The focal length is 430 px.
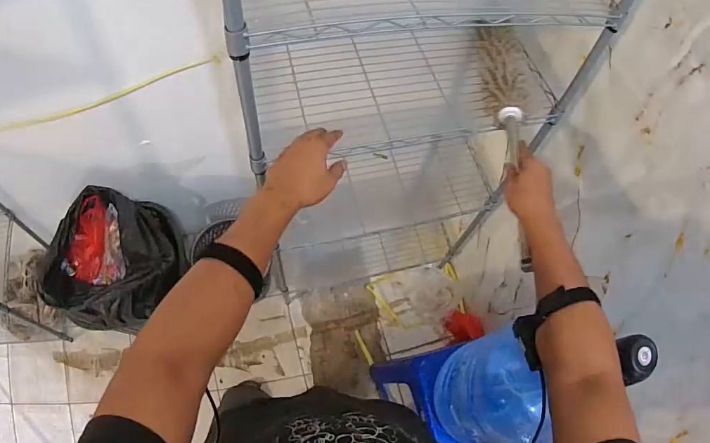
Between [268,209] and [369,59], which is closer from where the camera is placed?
[268,209]

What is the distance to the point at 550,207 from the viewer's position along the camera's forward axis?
0.535 metres

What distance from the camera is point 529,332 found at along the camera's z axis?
19.31 inches

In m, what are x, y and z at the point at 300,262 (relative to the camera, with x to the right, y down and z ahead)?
(-0.192, 0.147, 1.526)

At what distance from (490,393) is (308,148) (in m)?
0.645

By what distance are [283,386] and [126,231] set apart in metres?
0.720

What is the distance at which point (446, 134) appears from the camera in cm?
70.8

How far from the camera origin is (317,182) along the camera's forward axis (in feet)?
1.677

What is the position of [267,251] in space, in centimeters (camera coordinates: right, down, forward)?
(-9.2, 3.2, 45.4)

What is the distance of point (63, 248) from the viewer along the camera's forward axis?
903 mm

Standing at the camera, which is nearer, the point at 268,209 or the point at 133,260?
the point at 268,209

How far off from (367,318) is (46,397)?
124.2cm

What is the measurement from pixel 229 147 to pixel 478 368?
0.852 meters

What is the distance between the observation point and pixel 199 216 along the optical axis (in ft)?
4.585

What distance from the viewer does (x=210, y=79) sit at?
968mm

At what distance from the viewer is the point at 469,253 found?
1.425 meters

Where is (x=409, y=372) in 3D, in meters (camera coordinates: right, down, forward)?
(0.139, 0.386, 1.048)

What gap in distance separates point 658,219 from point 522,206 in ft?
1.016

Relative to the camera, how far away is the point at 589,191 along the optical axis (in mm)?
785

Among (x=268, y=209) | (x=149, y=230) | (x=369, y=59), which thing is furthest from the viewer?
(x=149, y=230)

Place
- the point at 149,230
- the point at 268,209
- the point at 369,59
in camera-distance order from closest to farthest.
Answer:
the point at 268,209 < the point at 369,59 < the point at 149,230

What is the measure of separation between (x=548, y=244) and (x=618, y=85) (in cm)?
38.5
